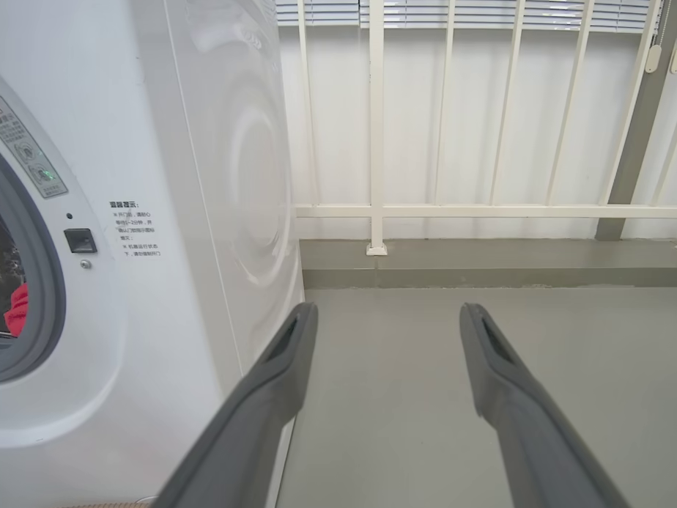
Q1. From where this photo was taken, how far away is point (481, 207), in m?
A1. 1.057

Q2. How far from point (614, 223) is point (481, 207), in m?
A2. 0.543

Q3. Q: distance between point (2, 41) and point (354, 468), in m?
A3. 0.639

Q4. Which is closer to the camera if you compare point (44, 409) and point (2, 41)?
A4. point (2, 41)

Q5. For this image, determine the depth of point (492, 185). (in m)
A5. 1.056

